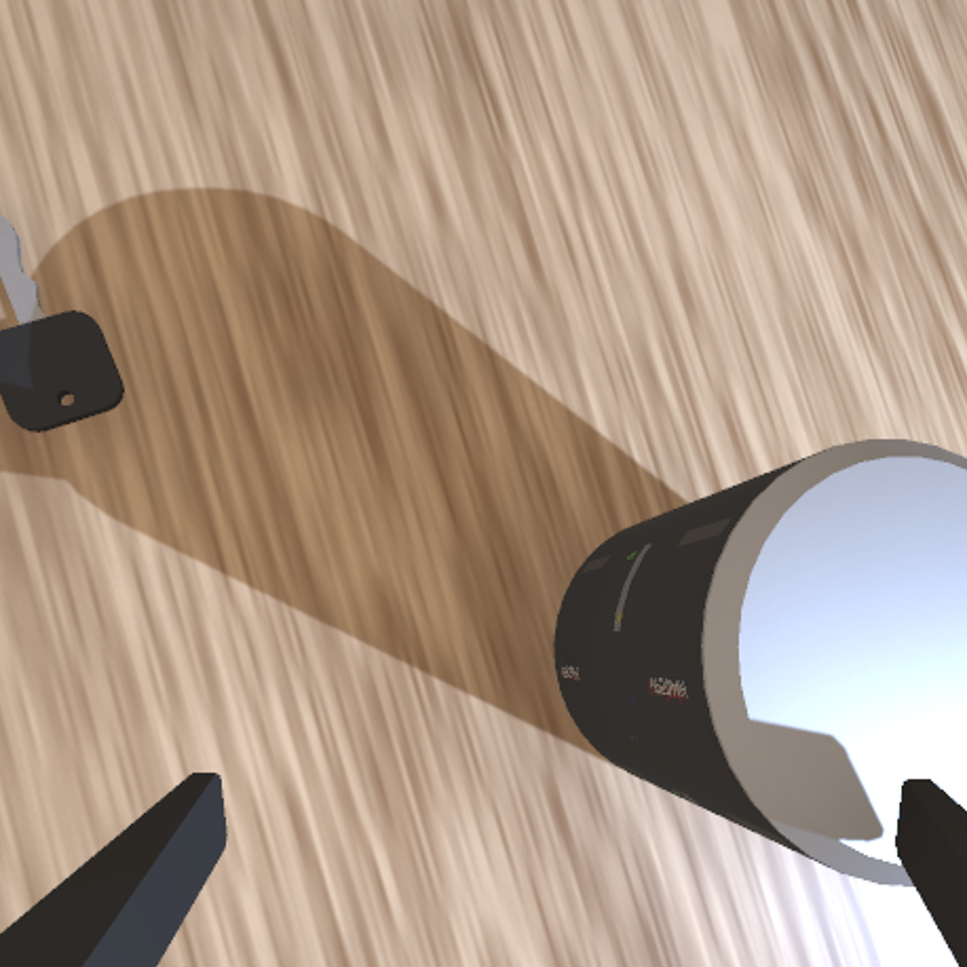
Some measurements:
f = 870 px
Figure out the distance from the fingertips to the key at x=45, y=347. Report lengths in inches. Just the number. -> 6.9
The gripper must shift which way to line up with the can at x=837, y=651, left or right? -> right
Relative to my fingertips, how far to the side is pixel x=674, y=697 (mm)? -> 20 to the right
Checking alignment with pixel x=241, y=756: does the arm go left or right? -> left
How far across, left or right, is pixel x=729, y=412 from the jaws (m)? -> 0.050 to the right
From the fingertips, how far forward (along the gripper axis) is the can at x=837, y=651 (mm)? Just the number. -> 12
